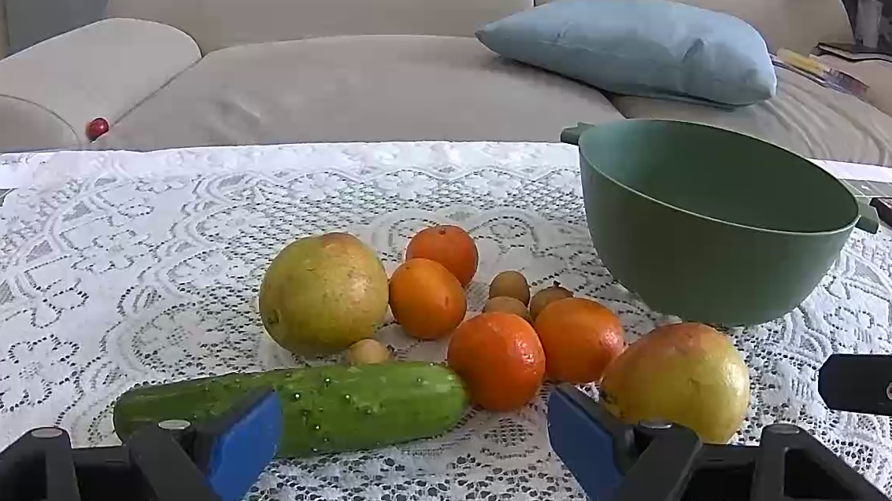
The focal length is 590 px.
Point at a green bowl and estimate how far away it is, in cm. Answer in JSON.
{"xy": [715, 223], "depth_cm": 26.4}
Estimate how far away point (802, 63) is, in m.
1.035
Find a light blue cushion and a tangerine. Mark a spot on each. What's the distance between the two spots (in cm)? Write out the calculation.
Light blue cushion: pixel (623, 46), depth ≈ 75.6 cm
Tangerine: pixel (496, 355), depth ≈ 25.5 cm
Difference in the image plane ≈ 42.9 cm
Depth difference = 75.6 − 25.5 = 50.1 cm
Distance = √(difference in the image plane² + depth difference²) = √(42.9² + 50.1²) = 66.0 cm
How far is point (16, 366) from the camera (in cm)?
28.3
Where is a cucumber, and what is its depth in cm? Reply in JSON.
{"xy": [378, 404], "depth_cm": 23.5}
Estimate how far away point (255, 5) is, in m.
1.170
